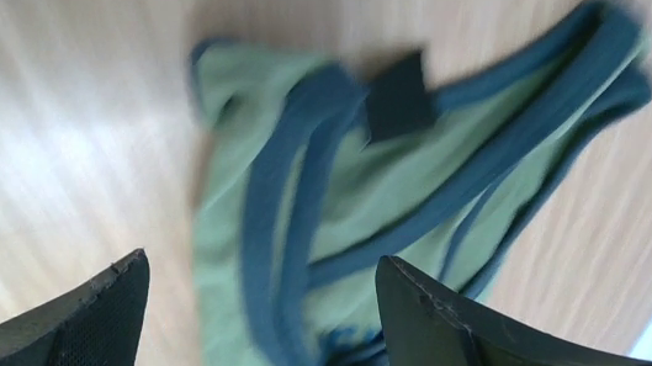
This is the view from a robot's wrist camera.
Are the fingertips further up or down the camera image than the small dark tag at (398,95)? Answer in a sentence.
The fingertips are further down in the camera image.

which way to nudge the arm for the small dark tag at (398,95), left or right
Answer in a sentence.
The small dark tag at (398,95) is positioned to the gripper's right.

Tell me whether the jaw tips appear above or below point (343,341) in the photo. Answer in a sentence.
The jaw tips appear above point (343,341) in the photo.

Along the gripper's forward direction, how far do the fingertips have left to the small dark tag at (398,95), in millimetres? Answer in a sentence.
The remaining forward travel before the fingers are even with the small dark tag at (398,95) is 90 mm.

